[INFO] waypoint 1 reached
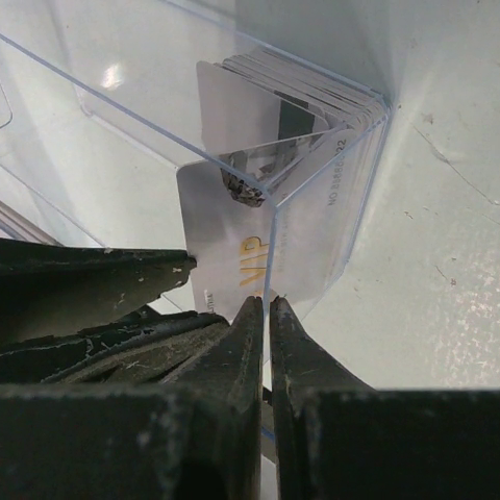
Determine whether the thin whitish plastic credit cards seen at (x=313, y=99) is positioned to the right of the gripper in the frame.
Yes
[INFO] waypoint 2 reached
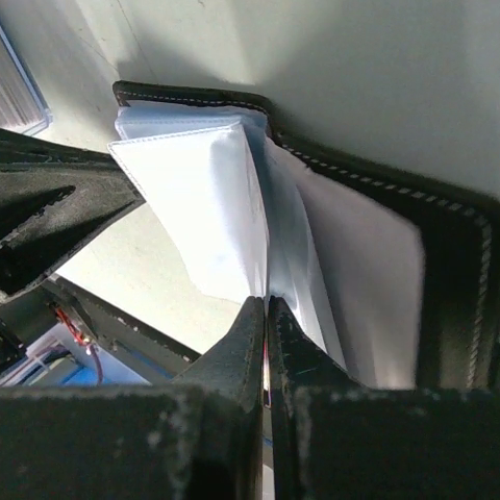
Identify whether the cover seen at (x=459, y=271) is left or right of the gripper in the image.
Right
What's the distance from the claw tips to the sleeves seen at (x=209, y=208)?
4 centimetres
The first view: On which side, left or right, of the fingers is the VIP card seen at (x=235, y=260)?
Left
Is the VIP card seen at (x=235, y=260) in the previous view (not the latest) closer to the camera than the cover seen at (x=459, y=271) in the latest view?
No
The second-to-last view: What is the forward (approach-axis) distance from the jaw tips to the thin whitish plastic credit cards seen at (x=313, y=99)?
4 centimetres
